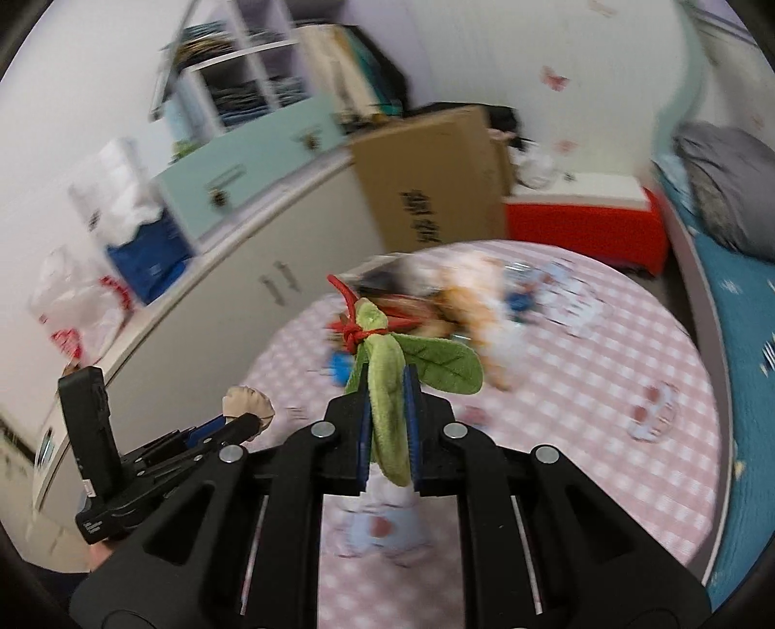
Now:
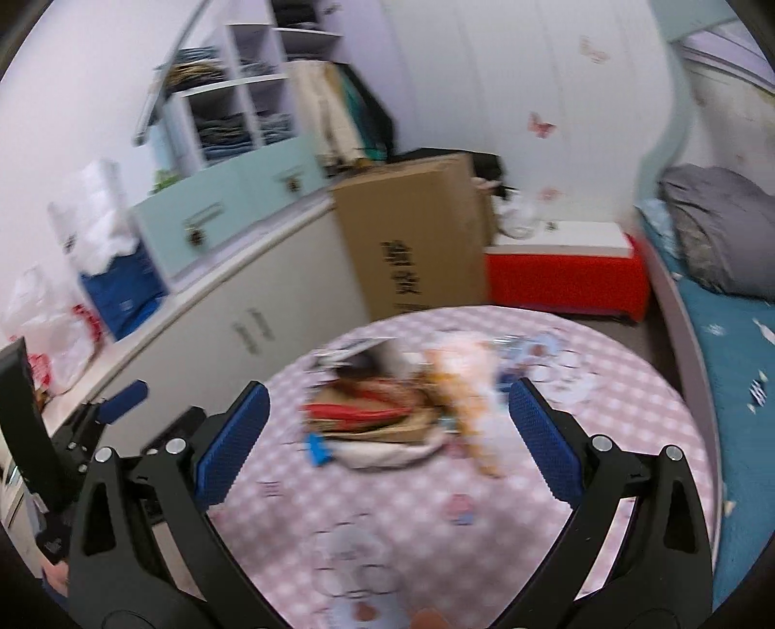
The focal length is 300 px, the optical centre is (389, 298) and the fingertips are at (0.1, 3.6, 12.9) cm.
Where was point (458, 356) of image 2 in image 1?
[467, 271]
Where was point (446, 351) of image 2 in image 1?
[456, 267]
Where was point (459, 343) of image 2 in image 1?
[469, 260]
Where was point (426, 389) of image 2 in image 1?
[441, 305]
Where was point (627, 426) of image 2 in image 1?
[633, 351]
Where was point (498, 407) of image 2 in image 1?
[505, 318]
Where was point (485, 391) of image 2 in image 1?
[493, 302]
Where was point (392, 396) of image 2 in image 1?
[408, 310]
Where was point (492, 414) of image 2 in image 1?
[500, 325]
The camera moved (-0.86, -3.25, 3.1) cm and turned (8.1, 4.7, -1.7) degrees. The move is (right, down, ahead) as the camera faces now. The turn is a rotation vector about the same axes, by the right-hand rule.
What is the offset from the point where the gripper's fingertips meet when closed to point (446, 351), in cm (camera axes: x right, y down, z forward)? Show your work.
Match in image 1: (456, 267)
Lens distortion: small
With the camera's turn undone = (456, 267) rotated by (-8.1, -4.7, 1.7) degrees = (431, 311)
Shift in y = 311 − 351 = -40 px
Pixels from centre = 311 − 298 = 13 px
Depth = (focal length × move down − pixels from centre × move ahead) ÷ shift = (300 × (-3.25) − 13 × 3.1) ÷ (-40) = (-975 − 40.3) ÷ (-40) = -1015.3 ÷ (-40) = 25.4 cm
Right of the camera = (x − centre x) × depth ÷ focal length = (446 − 389) × 25.4 ÷ 300 = 4.8 cm
Down from the camera = (y − centre y) × depth ÷ focal length = (351 − 298) × 25.4 ÷ 300 = 4.5 cm
Offset = (right, down, depth) − fingertips = (4.8, 4.5, 25.4) − (0.1, 3.6, 12.9) = (4.7, 0.9, 12.5) cm
Between the fingers? no
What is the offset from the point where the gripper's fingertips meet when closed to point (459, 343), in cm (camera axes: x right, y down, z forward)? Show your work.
Match in image 1: (469, 260)
Lens distortion: small
With the camera's turn undone = (469, 260) rotated by (-8.1, -4.7, 1.7) degrees = (443, 305)
Shift in y = 305 − 343 = -38 px
Pixels from centre = 305 − 298 = 7 px
Depth = (focal length × move down − pixels from centre × move ahead) ÷ shift = (300 × (-3.25) − 7 × 3.1) ÷ (-38) = (-975 − 21.7) ÷ (-38) = -996.7 ÷ (-38) = 26.2 cm
Right of the camera ≈ 6.3 cm
Down from the camera ≈ 4.0 cm
Offset = (right, down, depth) − fingertips = (6.3, 4.0, 26.2) − (0.1, 3.6, 12.9) = (6.2, 0.4, 13.3) cm
Between the fingers? no
